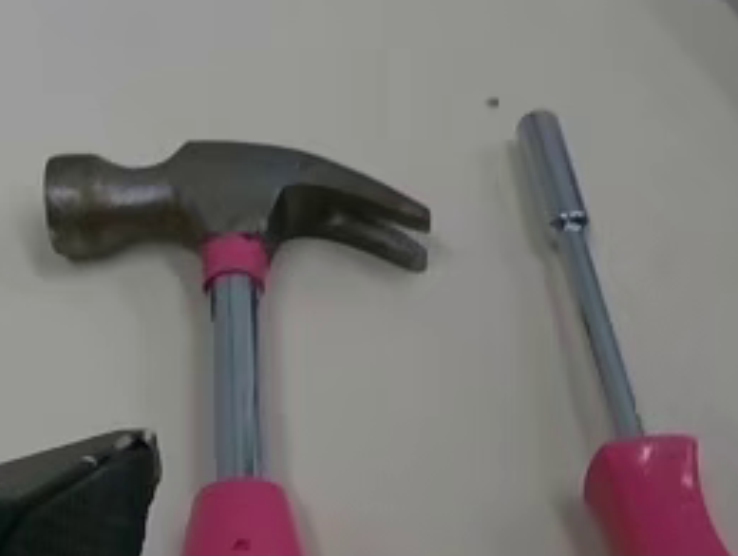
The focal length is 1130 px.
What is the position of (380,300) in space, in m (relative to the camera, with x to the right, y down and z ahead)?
(0.002, 0.005, 0.215)

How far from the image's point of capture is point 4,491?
78 mm

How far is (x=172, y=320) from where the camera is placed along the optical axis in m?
0.213

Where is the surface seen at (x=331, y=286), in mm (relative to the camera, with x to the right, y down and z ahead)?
(-7, 2, 218)

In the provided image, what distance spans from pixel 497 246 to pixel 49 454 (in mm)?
142

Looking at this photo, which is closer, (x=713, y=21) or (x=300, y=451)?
(x=300, y=451)

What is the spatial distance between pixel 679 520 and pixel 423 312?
0.065m

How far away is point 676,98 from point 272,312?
105mm

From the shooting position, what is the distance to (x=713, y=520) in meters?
0.180

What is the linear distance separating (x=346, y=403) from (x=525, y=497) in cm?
3.6

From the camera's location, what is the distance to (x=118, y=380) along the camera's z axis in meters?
0.204

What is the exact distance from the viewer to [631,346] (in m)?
0.206

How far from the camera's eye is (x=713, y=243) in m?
0.221

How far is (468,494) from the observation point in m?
0.186

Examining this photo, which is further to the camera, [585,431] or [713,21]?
[713,21]

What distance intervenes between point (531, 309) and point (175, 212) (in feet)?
0.235

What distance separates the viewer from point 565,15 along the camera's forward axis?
270 millimetres

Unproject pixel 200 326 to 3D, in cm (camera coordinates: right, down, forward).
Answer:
(-3.1, 0.9, 21.2)

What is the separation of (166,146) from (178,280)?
37mm

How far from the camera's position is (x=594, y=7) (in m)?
0.272
